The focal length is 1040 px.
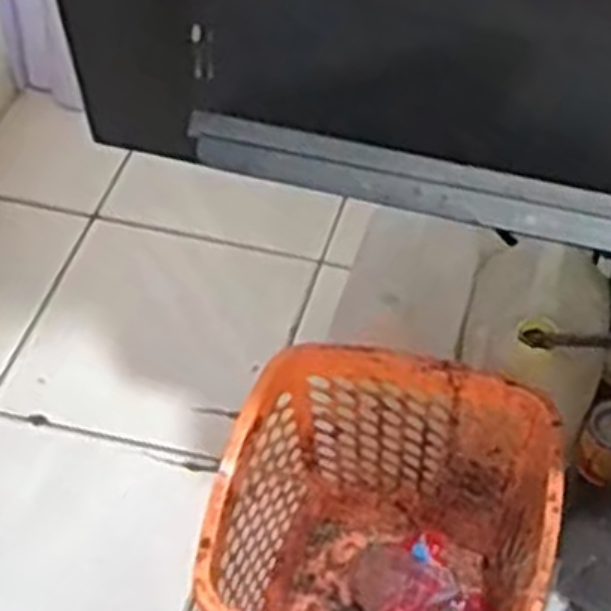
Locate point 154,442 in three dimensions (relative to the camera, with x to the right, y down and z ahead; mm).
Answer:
(-165, 153, 1189)

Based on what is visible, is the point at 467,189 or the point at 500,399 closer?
the point at 467,189

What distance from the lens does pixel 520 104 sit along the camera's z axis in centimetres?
47.7

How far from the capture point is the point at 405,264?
95.0cm

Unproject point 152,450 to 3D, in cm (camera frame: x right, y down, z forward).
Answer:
(-16.6, 15.9, 117.5)

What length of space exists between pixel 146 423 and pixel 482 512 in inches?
16.12

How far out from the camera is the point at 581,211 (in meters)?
0.476

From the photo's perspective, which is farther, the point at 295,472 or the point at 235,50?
the point at 295,472

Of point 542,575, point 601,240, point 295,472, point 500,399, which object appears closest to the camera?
point 601,240

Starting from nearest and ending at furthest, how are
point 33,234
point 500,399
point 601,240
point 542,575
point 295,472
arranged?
point 601,240 → point 542,575 → point 500,399 → point 295,472 → point 33,234

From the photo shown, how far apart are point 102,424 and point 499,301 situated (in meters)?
0.491

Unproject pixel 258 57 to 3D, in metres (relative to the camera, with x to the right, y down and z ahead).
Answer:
(-0.022, -0.118, 0.504)

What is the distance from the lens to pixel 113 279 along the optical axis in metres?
1.471

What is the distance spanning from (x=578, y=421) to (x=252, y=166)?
50.9 centimetres

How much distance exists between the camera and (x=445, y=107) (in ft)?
1.609

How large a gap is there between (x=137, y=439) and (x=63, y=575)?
0.172 meters

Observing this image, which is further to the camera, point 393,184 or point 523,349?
point 523,349

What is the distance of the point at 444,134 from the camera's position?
19.47 inches

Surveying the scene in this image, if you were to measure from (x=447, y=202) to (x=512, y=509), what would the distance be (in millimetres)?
543

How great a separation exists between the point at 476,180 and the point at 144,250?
40.66 inches

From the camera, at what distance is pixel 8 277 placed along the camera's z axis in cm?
133.3

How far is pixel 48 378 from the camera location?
4.029 ft

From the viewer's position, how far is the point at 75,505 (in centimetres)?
113.0
